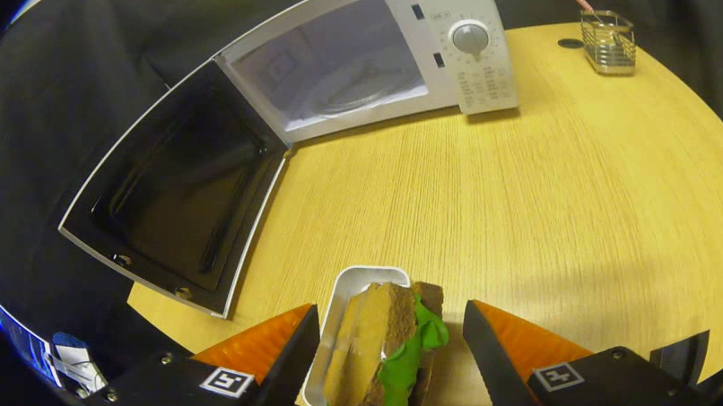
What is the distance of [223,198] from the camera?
0.382 metres

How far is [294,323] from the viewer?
0.400 ft

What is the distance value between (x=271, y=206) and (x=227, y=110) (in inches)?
7.31

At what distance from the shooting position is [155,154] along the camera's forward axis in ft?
0.928

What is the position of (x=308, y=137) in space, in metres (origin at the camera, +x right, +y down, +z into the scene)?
(-0.093, -0.128, 0.488)

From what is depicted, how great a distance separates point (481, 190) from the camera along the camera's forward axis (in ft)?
0.946

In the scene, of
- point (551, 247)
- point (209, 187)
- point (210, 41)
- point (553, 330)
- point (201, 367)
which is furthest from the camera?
point (210, 41)

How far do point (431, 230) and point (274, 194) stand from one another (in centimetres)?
27.7

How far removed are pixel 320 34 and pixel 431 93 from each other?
0.174 m

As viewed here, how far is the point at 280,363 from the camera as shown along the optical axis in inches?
3.51

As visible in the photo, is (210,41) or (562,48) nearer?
(562,48)

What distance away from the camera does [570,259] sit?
198 mm

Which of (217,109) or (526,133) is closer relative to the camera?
(526,133)

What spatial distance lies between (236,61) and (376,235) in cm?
34.5

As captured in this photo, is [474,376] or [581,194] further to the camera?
[581,194]

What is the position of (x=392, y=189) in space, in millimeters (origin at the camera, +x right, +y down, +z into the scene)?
(37, -18, 348)

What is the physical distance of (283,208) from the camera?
425 millimetres

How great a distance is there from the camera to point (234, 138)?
41.3 centimetres

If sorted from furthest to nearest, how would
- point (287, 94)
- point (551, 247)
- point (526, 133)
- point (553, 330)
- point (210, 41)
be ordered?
point (210, 41) > point (287, 94) > point (526, 133) > point (551, 247) > point (553, 330)

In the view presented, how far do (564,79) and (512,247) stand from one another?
32.6cm

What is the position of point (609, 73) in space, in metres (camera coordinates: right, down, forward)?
(0.364, -0.223, 0.276)

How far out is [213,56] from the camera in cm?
33.9

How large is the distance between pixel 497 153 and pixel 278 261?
0.308 m
